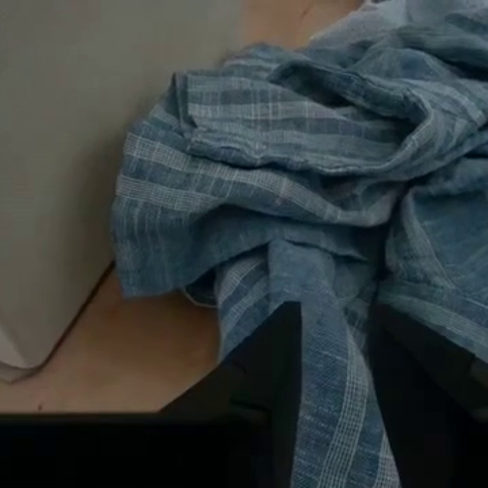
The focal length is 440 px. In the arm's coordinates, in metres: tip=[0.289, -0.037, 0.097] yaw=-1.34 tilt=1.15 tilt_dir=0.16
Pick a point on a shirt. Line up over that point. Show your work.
Shirt: at (335, 339)
Where the gripper would land: (316, 380)
Error right in the image ≈ 0.005 m
Error up in the image ≈ 0.011 m
Image right, in the arm's axes = (cos(yaw), sin(yaw)) = (cos(-1.34), sin(-1.34)) = (0.229, -0.973)
Image up, in the arm's axes = (-sin(yaw), cos(yaw)) = (0.973, 0.229)
Move = error right × image right + error up × image up = 0.005 × (0.229, -0.973) + 0.011 × (0.973, 0.229) = (0.012, -0.002) m
Target = tip + move = (0.289, -0.037) + (0.012, -0.002) = (0.301, -0.039) m
Length of the move = √(0.012² + (-0.002)²) = 0.012 m
Lined up before moving (within 0.02 m)? 0.012 < 0.02, so yes
